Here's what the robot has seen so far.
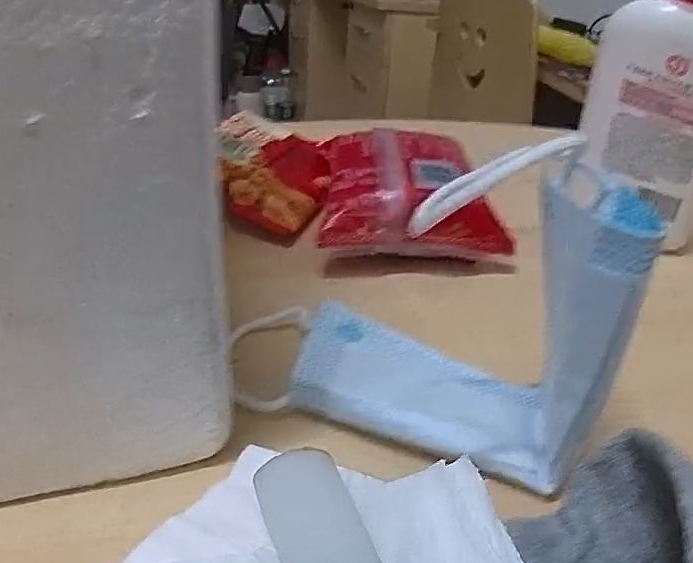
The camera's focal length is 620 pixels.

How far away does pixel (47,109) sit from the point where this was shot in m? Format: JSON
{"answer_m": 0.109}

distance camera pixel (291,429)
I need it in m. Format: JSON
{"answer_m": 0.192}

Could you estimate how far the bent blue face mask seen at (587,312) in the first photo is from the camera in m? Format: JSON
{"answer_m": 0.144}

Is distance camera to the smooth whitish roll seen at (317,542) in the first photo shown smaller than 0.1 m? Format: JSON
{"answer": false}

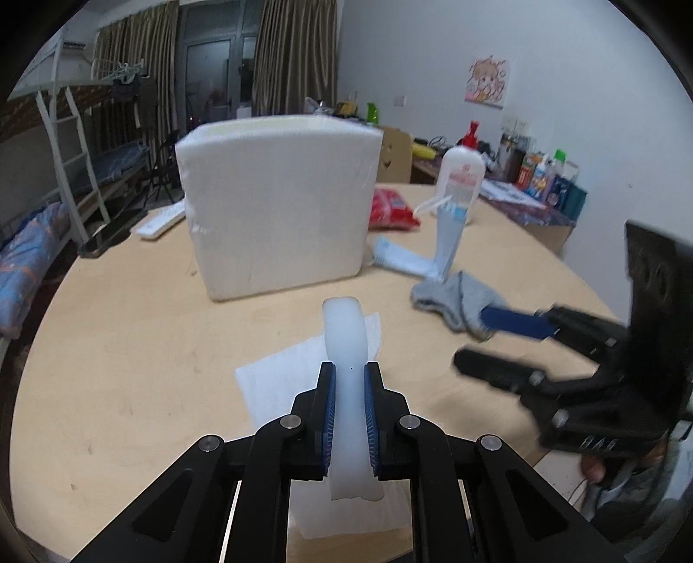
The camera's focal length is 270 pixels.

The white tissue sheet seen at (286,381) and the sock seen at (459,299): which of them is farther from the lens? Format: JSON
{"answer": "sock"}

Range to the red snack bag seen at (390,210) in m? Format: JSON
{"answer_m": 0.379}

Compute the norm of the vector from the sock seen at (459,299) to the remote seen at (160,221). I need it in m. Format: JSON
{"answer_m": 0.449}

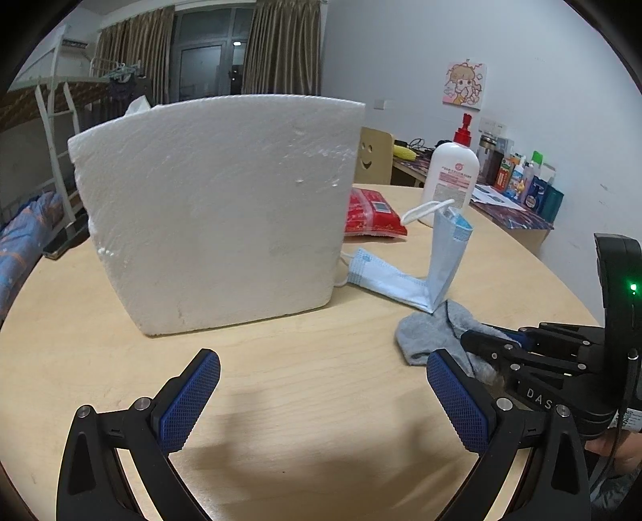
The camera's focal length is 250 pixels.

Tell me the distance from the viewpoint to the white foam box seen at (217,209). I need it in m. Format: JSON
{"answer_m": 0.122}

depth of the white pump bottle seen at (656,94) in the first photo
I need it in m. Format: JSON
{"answer_m": 0.283}

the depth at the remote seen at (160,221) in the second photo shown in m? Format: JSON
{"answer_m": 0.339}

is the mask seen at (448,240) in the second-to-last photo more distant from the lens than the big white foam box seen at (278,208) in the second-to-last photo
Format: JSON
{"answer": true}

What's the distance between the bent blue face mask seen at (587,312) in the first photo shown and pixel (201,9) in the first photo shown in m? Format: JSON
{"answer_m": 0.111}

